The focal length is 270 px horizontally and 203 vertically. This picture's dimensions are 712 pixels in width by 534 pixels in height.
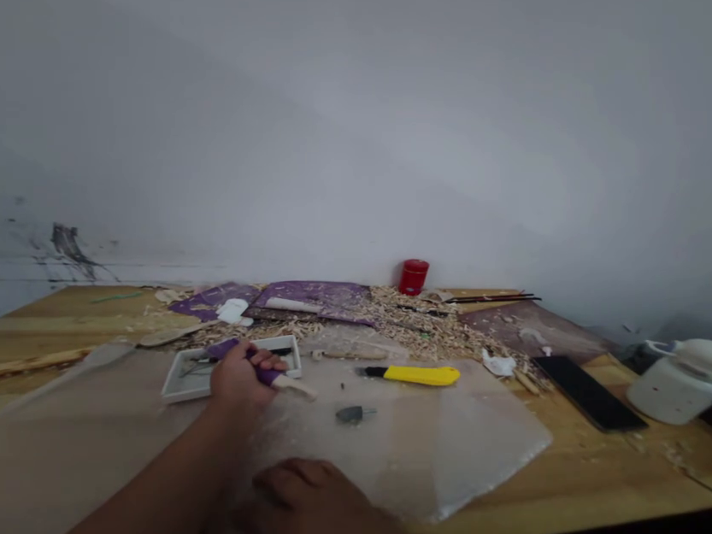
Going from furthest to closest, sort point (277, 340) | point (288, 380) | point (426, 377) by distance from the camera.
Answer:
point (277, 340) > point (426, 377) > point (288, 380)

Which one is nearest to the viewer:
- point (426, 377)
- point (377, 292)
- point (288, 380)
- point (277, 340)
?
point (288, 380)

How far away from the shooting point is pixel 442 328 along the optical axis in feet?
1.899

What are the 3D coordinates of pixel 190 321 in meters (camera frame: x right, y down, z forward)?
(-0.341, 0.152, 0.594)

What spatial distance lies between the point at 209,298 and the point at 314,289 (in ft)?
0.779

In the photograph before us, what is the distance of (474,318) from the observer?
2.082 ft

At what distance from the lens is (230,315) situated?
582 millimetres

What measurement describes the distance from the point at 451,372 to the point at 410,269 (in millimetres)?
353

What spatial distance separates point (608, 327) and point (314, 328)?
1265 millimetres

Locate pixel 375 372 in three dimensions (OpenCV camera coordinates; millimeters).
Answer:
(34, 237, 452)

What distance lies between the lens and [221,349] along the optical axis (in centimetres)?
37.7

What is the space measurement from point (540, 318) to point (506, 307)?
0.085 meters

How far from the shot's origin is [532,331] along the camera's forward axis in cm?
58.5

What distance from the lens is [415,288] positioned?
2.389ft

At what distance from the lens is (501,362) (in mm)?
464

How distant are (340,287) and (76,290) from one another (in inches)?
24.90

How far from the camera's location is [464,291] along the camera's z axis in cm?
78.7

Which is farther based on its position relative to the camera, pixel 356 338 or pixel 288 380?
pixel 356 338

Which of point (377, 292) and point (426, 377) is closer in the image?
point (426, 377)

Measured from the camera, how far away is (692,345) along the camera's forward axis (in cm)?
33.5

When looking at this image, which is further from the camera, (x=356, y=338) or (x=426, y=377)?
(x=356, y=338)

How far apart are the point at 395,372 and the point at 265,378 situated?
0.688 feet

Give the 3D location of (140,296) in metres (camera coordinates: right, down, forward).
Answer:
(-0.512, 0.093, 0.692)
